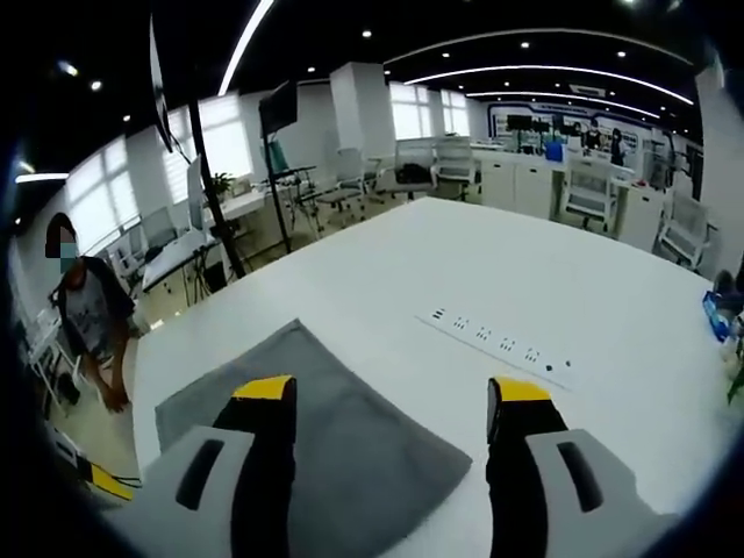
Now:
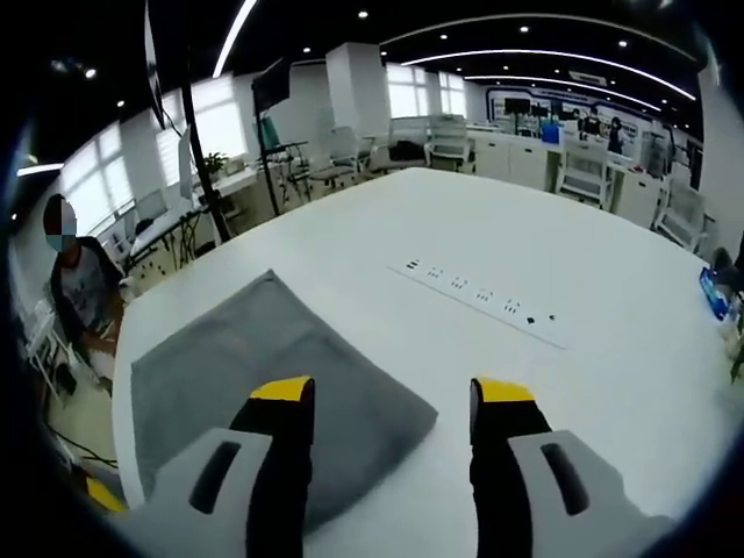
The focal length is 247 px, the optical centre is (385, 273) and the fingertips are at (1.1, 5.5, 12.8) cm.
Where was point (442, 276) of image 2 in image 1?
[468, 326]
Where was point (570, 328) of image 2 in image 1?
[581, 369]
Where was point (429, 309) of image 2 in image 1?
[457, 362]
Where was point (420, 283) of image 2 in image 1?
[446, 333]
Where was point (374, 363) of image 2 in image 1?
[411, 418]
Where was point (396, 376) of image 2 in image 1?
[432, 429]
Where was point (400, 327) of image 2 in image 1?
[432, 381]
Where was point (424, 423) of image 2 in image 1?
[458, 470]
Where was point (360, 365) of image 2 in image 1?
[400, 422]
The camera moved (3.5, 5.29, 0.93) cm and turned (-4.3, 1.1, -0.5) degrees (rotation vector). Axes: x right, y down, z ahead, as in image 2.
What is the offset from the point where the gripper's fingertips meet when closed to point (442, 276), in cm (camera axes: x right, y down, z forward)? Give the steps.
Same point in image 1: (468, 326)
Lens distortion: too large to triangulate
Depth by eye: about 37.0 cm
Right of the camera: about 8.7 cm
Down from the camera: about 0.4 cm
From the fingertips = (right, down, depth) - fingertips = (8.7, 0.4, 37.0) - (1.1, 5.5, 12.8) = (7.6, -5.1, 24.2) cm
Between the fingers? no
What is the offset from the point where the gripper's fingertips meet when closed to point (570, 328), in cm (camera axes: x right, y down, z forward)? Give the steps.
Same point in image 1: (581, 369)
Lens distortion: too large to triangulate
Depth by eye: about 24.9 cm
Right of the camera: about 24.1 cm
Down from the camera: about 7.2 cm
From the fingertips = (right, down, depth) - fingertips = (24.1, 7.2, 24.9) - (1.1, 5.5, 12.8) = (23.0, 1.7, 12.1) cm
Between the fingers? no
